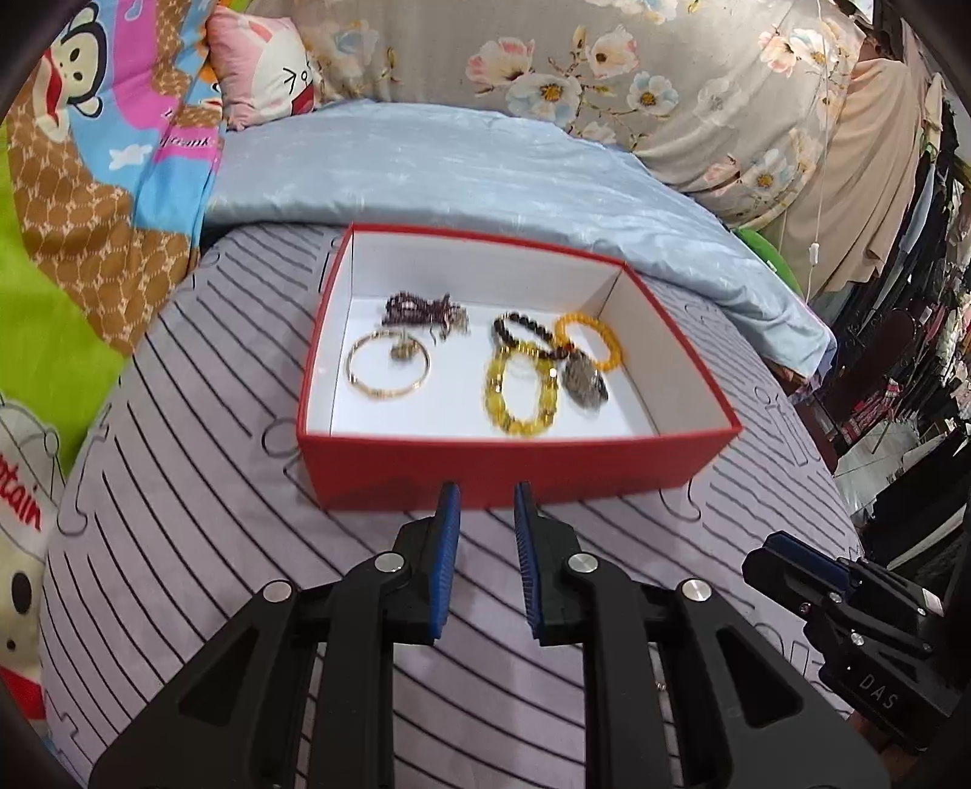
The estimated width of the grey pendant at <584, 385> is three centimetres.
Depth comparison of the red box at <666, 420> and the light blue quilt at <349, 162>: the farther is the light blue quilt.
